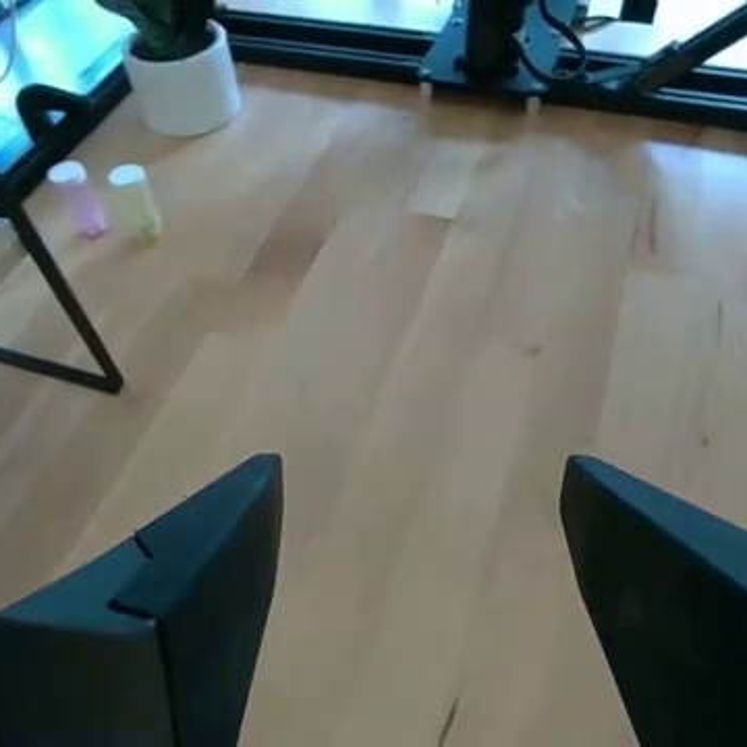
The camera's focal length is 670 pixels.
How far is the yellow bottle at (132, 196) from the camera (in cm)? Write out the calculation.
Actual span ≈ 6.0 cm
Endpoints: (121, 164), (145, 235)
Apparent span = √((145 − 121)² + (235 − 164)²) = 75 px
Distance = focal length × actual span ÷ apparent span = 670 × 6.0 ÷ 75 = 53.6 cm
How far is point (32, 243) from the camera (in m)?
0.361
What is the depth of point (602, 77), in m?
0.628
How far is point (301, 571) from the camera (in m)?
0.386
